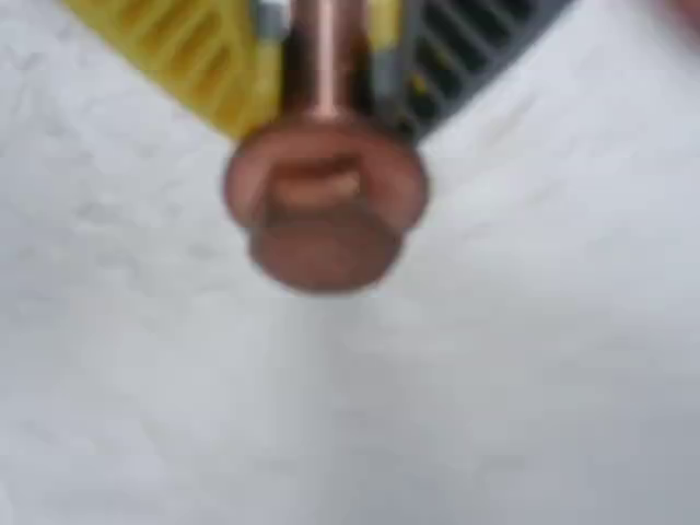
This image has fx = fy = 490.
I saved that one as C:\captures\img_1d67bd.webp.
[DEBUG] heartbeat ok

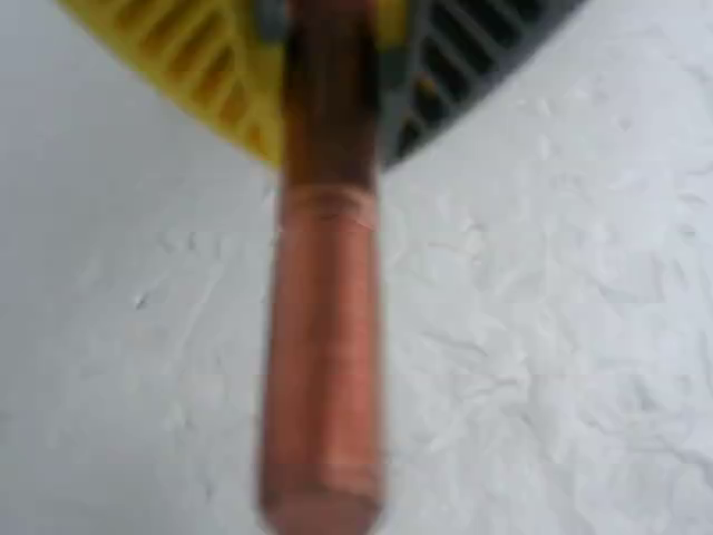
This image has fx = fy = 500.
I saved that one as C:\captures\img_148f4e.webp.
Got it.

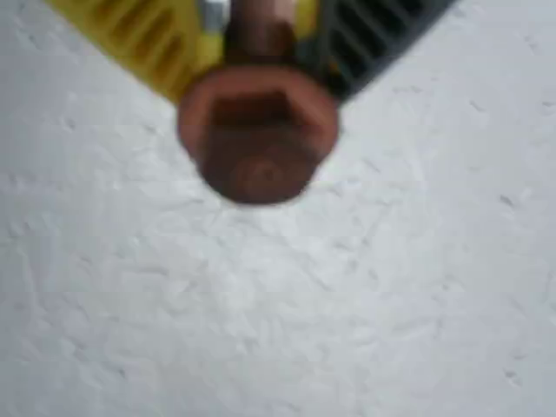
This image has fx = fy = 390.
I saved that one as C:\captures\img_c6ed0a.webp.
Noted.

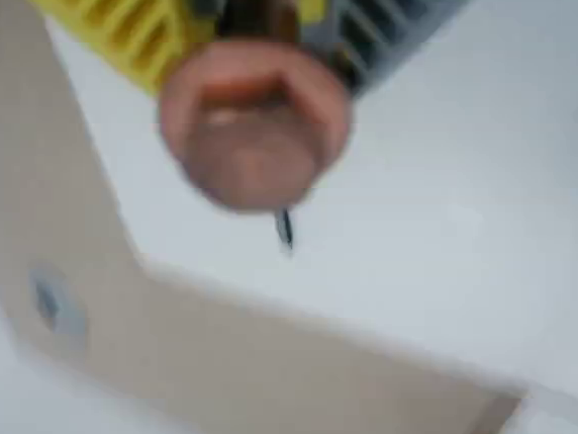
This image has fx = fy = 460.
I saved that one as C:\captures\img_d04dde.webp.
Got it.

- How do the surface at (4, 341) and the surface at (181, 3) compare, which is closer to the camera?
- The surface at (181, 3)
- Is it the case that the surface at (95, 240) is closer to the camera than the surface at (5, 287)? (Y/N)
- Y
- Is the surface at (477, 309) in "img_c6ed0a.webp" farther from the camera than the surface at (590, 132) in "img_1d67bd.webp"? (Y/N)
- Y
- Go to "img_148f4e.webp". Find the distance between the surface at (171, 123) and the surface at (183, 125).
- Around 0.004 m
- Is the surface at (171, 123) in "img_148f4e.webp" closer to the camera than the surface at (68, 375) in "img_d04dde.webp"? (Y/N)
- Y
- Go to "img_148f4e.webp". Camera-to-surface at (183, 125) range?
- Around 0.180 m
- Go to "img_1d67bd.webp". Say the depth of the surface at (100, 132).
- Around 0.144 m
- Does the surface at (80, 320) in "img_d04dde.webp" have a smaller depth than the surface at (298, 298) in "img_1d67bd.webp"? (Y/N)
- N
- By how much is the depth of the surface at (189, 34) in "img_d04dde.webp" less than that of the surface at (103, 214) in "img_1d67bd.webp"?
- 0.071 m
